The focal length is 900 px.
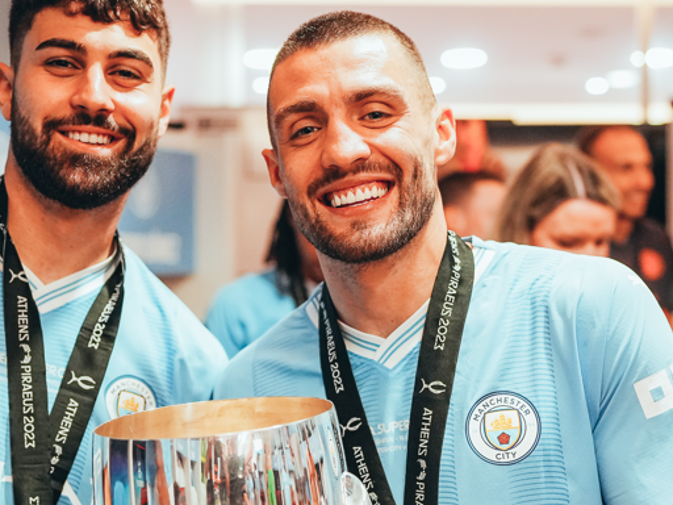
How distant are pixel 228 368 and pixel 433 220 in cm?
44

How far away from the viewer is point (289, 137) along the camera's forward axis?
1465 mm

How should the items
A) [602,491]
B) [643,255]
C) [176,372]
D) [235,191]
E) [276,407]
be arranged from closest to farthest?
[276,407]
[602,491]
[176,372]
[643,255]
[235,191]

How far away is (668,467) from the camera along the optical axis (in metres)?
1.30

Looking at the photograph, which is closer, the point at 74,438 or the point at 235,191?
the point at 74,438

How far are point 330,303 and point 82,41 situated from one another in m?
0.63

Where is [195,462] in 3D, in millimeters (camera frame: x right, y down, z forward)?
(-130, 192, 818)

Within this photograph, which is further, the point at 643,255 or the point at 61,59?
the point at 643,255

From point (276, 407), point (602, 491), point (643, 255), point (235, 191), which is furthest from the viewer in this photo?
point (235, 191)

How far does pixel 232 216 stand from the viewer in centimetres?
470

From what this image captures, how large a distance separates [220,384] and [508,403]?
52 cm

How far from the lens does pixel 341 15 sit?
150 cm

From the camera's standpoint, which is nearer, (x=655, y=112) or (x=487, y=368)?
(x=487, y=368)

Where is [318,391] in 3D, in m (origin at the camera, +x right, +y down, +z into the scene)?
(-0.03, 0.22, 1.46)

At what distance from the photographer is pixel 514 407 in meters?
1.35

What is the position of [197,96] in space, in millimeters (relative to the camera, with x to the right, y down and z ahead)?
(-761, -854, 4925)

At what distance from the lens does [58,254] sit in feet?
5.19

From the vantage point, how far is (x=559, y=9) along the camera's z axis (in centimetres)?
460

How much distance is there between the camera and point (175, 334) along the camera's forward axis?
166 centimetres

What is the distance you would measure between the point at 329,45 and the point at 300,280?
5.59 feet

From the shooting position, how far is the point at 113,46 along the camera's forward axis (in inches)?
61.7

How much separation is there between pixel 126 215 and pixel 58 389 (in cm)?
287

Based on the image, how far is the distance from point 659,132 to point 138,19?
10.5 feet
